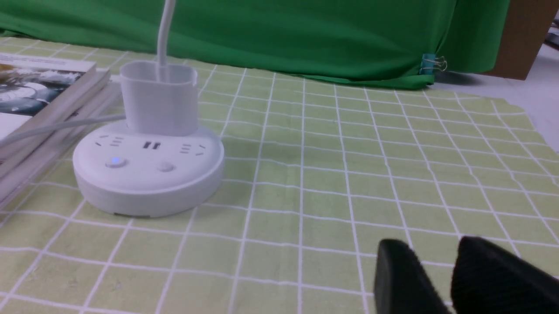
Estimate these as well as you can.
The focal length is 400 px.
From the viewpoint of this photo, the point at [385, 130] is 528 millimetres away.
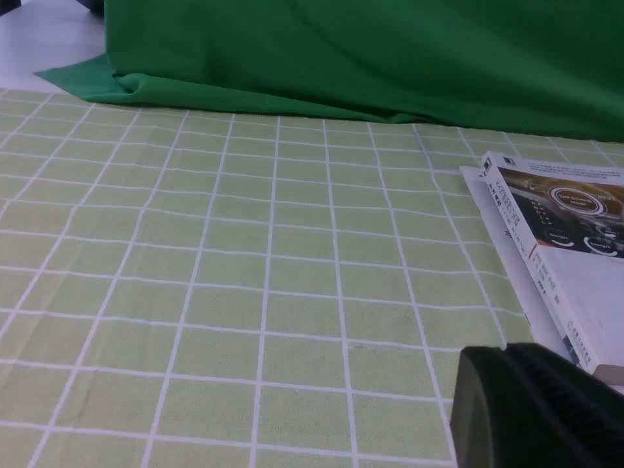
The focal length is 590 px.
From the viewpoint of this photo, the point at [529, 86] is 610 millimetres away.
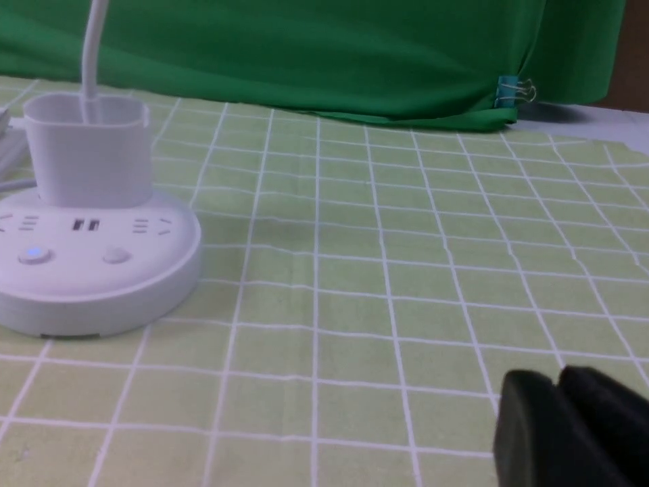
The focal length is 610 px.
From the viewpoint of this photo, the point at [518, 316] is 399 millimetres away.
